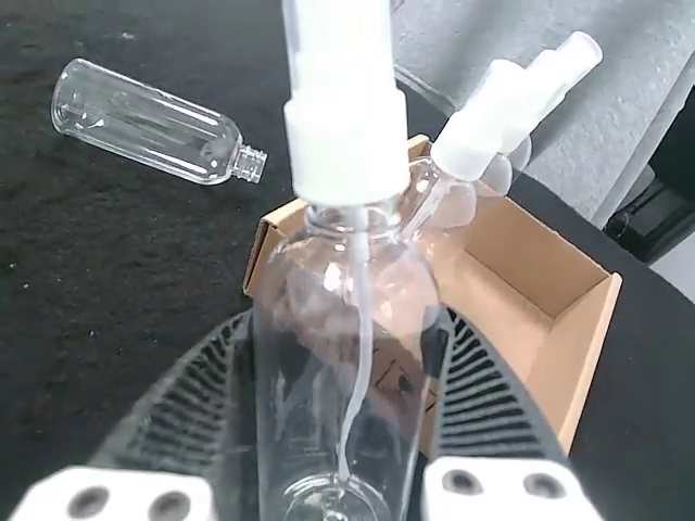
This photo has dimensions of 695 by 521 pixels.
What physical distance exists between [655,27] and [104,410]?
55.1 cm

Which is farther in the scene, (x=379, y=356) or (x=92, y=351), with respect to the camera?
(x=92, y=351)

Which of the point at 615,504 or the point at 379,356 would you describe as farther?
the point at 615,504

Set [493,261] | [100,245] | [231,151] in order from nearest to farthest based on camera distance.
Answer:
[100,245] < [231,151] < [493,261]

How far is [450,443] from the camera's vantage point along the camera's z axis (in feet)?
0.300

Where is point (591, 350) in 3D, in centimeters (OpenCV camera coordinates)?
(11.5, 4.4, 22.8)

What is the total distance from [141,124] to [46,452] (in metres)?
0.162

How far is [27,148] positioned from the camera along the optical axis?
252 mm

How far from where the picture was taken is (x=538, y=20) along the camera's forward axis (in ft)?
1.724

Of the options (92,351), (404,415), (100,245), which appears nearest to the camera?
(404,415)

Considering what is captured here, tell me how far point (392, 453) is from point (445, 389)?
0.035m

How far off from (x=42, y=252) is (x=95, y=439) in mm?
89

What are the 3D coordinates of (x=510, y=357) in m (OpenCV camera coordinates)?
(0.097, 0.059, 0.283)

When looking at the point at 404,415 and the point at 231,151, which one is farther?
the point at 231,151

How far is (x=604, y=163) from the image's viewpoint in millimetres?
524

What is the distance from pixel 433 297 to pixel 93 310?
6.10 inches

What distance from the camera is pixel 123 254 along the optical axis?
232mm

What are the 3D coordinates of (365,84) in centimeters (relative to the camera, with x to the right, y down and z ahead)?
(0.5, -3.2, 9.3)

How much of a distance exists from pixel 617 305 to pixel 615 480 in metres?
0.137

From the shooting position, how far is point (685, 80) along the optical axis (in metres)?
0.470

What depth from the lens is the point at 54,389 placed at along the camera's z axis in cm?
18.6

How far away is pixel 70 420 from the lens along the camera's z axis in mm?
181

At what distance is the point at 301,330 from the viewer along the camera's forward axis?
0.376ft
